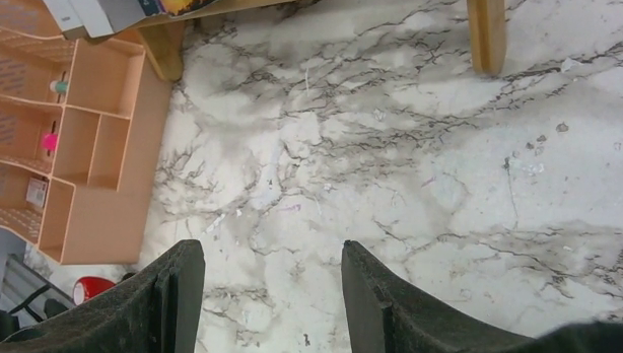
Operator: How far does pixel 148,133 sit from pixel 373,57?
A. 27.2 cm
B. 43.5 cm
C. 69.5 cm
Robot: A. 27.2 cm
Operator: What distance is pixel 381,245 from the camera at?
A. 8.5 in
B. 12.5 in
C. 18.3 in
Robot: B. 12.5 in
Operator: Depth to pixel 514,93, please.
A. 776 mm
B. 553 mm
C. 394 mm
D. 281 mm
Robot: D. 281 mm
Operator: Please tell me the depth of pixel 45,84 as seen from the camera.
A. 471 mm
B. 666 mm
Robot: B. 666 mm
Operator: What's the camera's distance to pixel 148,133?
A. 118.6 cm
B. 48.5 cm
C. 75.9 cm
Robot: B. 48.5 cm
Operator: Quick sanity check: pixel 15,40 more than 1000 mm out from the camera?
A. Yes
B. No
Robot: B. No
